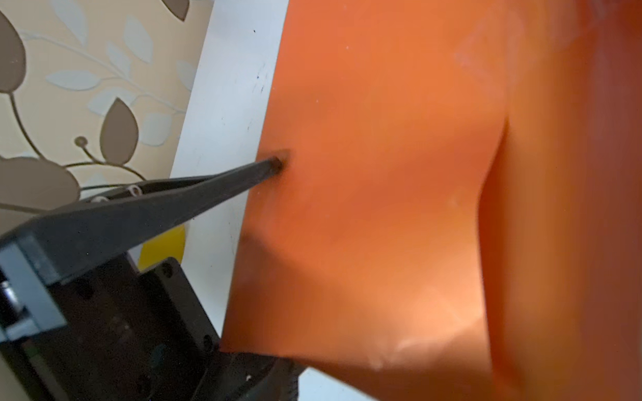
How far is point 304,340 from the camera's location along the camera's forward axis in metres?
0.10

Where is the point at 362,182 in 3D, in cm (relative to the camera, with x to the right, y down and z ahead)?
(1.2, -0.5, 9.9)

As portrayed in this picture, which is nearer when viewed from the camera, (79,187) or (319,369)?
(319,369)

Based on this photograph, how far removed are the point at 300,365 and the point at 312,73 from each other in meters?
0.10

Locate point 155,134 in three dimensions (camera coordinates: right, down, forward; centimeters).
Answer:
(-31.1, -12.1, 68.5)

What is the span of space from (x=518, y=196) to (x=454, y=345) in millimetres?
30

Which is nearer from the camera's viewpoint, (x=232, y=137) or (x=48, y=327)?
(x=48, y=327)

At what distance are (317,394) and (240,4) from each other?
0.51 metres

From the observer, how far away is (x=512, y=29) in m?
0.07

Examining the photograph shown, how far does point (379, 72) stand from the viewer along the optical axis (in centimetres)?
10.4

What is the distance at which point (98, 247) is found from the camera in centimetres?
12.1

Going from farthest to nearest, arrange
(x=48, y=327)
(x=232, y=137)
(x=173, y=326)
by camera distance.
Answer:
(x=232, y=137) → (x=173, y=326) → (x=48, y=327)

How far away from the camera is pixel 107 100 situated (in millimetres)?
638

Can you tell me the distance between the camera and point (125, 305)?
5.92 inches

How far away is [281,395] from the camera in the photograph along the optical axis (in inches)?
3.33

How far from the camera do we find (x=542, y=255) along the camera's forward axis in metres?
0.06

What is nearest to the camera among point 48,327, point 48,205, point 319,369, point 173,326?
point 319,369

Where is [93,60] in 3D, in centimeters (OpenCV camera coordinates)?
(-39.1, -23.0, 62.3)

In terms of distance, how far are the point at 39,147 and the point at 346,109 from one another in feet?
2.17

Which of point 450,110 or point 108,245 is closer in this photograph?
point 450,110

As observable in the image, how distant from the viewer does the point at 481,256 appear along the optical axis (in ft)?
0.22

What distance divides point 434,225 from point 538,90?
34mm

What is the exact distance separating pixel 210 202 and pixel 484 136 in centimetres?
9.7
